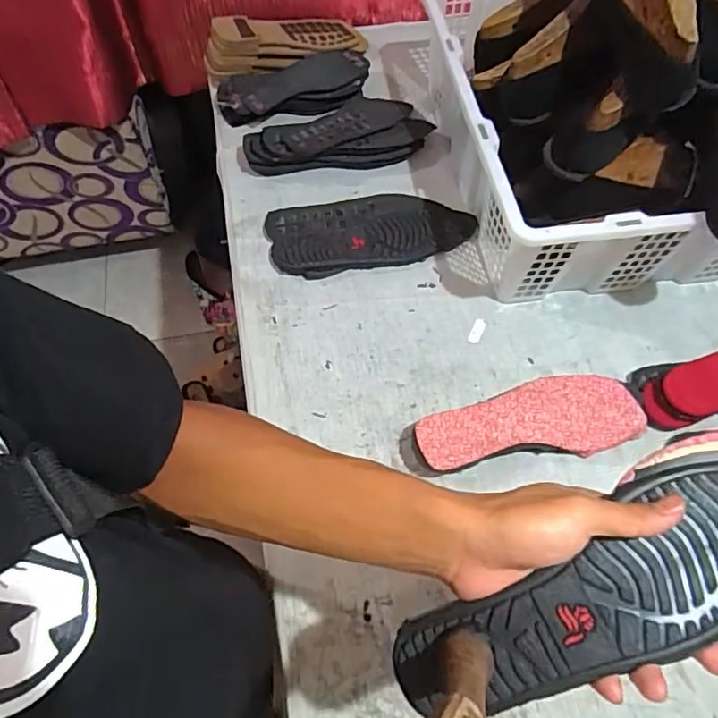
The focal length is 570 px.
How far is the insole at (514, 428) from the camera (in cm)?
60.1
